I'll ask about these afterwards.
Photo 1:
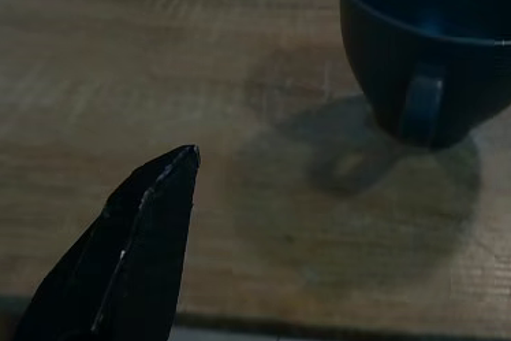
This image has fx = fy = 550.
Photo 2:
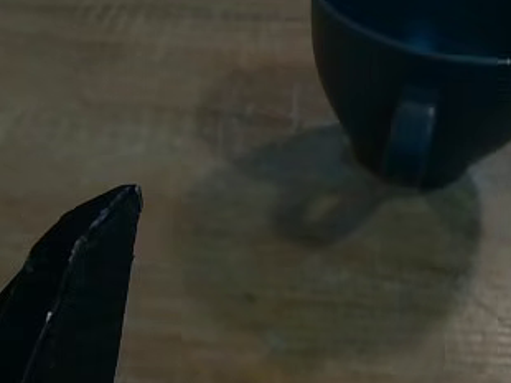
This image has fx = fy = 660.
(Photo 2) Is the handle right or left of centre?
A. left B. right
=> B. right
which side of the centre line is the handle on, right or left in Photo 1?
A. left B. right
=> B. right
